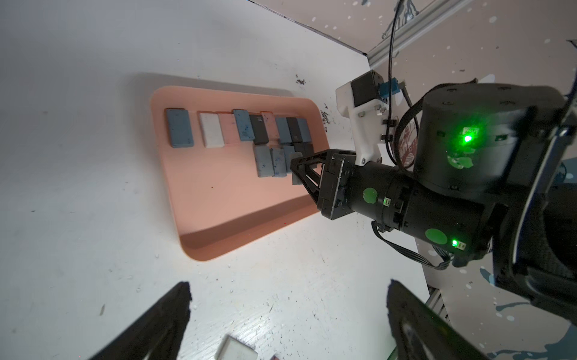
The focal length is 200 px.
is the claw on the left of the white eraser located at (213, 138)? True or false? False
Tell me if the fingertips are on the left or right side of the grey-blue eraser located at (177, 115) as seen in the image. Right
fingertips past the white eraser located at (213, 138) after moving the gripper 50 cm forward? True or false? True
